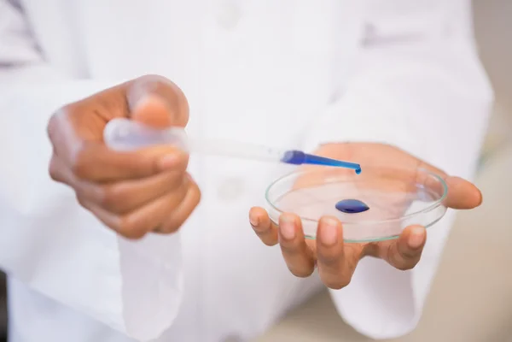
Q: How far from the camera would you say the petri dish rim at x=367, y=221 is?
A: ~37.3 cm
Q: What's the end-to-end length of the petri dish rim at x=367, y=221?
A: ~9.7 cm
